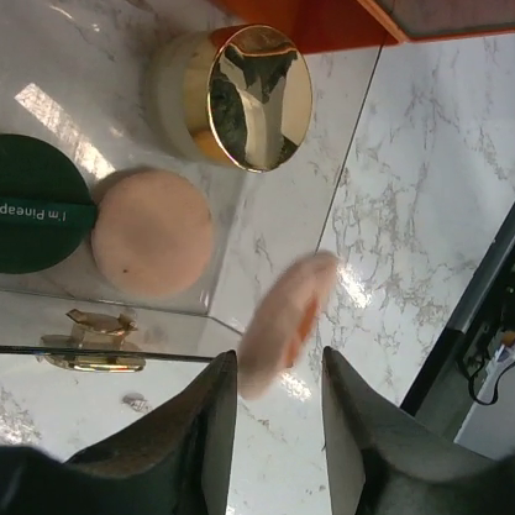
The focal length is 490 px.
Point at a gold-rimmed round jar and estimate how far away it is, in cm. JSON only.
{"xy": [229, 92], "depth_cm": 18.1}
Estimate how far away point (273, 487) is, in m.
0.352
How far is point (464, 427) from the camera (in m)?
0.581
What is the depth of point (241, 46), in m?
0.179
